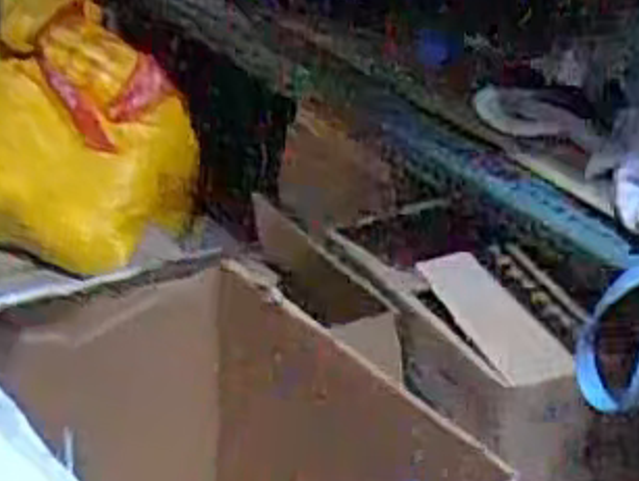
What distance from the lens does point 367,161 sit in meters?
1.205

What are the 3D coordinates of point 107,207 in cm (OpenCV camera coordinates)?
(-28.4, -4.5, 165.9)

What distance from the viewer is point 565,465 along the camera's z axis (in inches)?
43.35

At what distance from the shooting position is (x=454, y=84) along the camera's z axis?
1.123 meters

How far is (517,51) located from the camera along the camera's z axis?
1057mm

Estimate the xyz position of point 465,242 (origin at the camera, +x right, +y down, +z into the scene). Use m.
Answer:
(0.142, 0.002, 1.174)

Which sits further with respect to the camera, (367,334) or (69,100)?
(69,100)

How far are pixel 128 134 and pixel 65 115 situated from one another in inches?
3.35

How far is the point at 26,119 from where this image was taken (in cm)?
167.1

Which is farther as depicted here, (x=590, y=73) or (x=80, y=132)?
(x=80, y=132)

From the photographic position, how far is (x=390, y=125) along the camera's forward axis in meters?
1.166

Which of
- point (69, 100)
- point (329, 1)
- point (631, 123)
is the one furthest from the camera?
point (69, 100)

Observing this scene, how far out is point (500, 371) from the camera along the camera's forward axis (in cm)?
104.9

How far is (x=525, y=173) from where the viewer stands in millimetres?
1091

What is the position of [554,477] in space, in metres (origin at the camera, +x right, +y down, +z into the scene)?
(0.218, 0.220, 1.111)

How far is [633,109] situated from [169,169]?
72.0 centimetres

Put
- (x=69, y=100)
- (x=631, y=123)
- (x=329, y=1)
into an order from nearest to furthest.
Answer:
(x=329, y=1) → (x=631, y=123) → (x=69, y=100)

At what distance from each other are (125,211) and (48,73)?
228mm

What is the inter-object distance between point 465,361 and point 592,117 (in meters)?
0.276

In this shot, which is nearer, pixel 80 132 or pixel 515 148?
pixel 515 148

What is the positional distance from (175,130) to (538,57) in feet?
2.361

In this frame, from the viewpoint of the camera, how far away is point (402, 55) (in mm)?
1080

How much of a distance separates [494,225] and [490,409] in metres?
0.174
